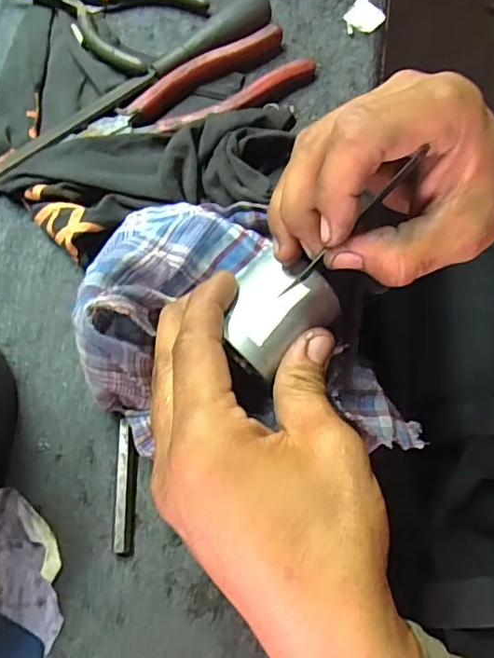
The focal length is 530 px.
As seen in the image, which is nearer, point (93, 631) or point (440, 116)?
point (440, 116)

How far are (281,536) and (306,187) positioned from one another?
0.13 metres

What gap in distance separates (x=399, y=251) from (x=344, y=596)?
0.13 m

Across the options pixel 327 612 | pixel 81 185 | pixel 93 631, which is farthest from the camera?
pixel 81 185

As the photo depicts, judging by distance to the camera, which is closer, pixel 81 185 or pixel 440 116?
pixel 440 116

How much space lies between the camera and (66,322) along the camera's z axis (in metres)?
0.31

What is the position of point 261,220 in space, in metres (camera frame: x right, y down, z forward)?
(0.009, -0.064, 0.301)

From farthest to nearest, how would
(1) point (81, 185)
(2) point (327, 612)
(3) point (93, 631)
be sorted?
1. (1) point (81, 185)
2. (3) point (93, 631)
3. (2) point (327, 612)

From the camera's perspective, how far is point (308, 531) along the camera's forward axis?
19.1 centimetres

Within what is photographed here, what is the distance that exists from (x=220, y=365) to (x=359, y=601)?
0.10 metres

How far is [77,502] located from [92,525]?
1.3cm

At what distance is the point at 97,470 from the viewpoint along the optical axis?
11.22 inches

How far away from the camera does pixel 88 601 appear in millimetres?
265

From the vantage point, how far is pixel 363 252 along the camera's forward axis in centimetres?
21.8

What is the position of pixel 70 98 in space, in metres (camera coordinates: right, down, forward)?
(-0.117, -0.156, 0.355)

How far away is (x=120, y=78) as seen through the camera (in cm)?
35.3

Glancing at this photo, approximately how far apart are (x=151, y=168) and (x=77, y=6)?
0.501 feet

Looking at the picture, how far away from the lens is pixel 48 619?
0.26 meters

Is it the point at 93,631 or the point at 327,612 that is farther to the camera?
the point at 93,631

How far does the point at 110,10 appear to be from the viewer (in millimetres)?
386

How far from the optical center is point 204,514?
19.7cm

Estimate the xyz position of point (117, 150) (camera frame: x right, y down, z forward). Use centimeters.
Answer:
(-7.9, -11.2, 32.8)

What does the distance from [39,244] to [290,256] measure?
0.545 feet
